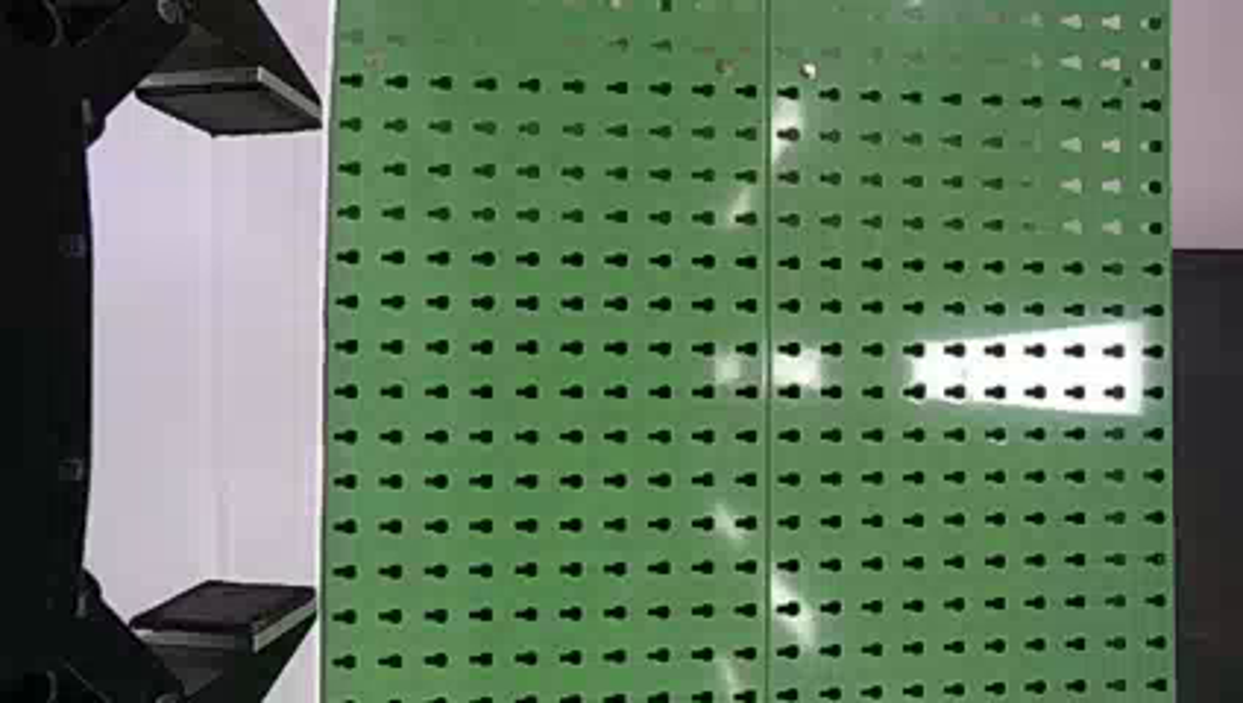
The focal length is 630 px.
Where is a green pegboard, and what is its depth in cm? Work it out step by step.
Position in the image: (749, 241)
Opposite edges: (329, 351), (1168, 351)
Apparent size = 1168 - 329 = 839 px
Physical size ≈ 99.3 cm
Depth = focal length · physical size / apparent size = 630 · 99.3 / 839 = 74.6 cm
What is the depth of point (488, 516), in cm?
70.8
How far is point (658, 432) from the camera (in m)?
0.734
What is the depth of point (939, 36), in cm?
75.7
